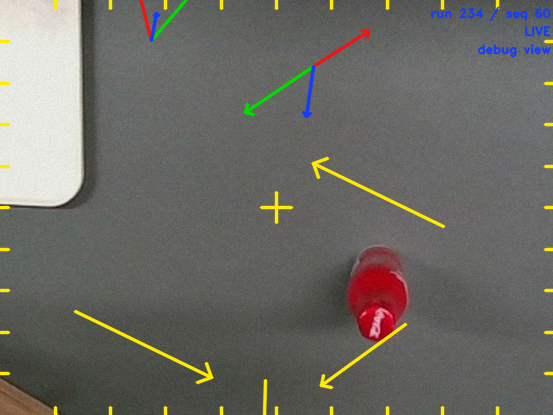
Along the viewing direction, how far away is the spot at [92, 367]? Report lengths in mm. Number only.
667
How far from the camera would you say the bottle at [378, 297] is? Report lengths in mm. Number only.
445
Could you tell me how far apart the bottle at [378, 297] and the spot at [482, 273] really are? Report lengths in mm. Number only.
197
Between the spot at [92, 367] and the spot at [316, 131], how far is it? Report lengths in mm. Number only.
345
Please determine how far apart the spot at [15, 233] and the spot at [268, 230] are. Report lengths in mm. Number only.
262
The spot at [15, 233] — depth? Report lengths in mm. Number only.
663
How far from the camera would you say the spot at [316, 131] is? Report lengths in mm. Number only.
602
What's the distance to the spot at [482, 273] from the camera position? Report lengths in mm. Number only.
590
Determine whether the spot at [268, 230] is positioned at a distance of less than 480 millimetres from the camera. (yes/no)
no
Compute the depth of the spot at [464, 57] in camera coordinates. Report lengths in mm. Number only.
571
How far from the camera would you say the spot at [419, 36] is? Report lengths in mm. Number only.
576
